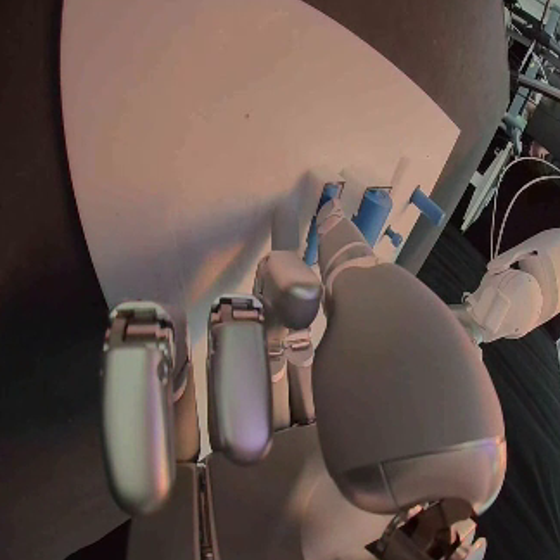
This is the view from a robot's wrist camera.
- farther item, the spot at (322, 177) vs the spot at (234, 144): The spot at (322, 177)
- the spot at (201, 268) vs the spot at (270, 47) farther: The spot at (201, 268)
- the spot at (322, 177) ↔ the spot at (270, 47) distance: 2.5 inches
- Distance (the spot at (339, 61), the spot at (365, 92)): 1.2 inches
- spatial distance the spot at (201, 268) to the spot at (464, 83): 12.2 inches
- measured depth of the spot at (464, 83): 7.0 inches
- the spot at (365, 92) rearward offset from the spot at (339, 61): 0.8 inches
